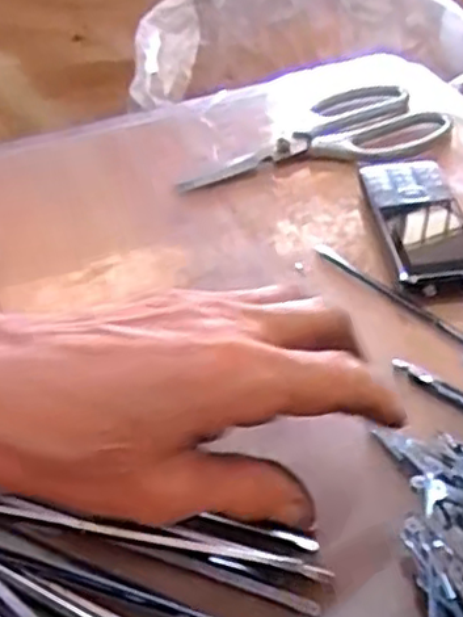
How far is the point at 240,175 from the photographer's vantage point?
1.801 ft

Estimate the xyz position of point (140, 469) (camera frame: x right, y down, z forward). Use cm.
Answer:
(-2.6, 4.8, 24.4)

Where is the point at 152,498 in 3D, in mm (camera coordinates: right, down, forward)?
(-23, 58, 251)

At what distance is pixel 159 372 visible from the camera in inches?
9.50

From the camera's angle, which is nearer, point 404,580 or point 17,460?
point 17,460

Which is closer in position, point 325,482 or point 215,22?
point 325,482

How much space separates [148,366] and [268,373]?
0.037 metres

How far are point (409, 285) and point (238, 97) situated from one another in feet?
0.862

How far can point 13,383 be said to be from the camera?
239mm

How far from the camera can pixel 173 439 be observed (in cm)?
24.4

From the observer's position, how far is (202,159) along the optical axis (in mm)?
572

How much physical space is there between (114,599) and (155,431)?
0.106 meters

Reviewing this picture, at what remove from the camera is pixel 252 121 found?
0.612m

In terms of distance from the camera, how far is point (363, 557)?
1.054ft

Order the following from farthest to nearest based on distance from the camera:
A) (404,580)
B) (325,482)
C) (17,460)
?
1. (325,482)
2. (404,580)
3. (17,460)

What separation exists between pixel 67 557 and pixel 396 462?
5.67 inches

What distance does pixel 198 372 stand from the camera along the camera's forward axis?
24.3 cm

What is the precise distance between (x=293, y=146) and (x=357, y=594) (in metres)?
0.339

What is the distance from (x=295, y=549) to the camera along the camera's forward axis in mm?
324

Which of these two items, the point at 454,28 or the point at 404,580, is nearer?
the point at 404,580

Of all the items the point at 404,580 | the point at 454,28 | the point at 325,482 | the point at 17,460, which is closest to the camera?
the point at 17,460

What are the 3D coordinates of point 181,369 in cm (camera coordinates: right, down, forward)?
(-1.4, 1.8, 24.2)

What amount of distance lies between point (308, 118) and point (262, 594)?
1.276 ft
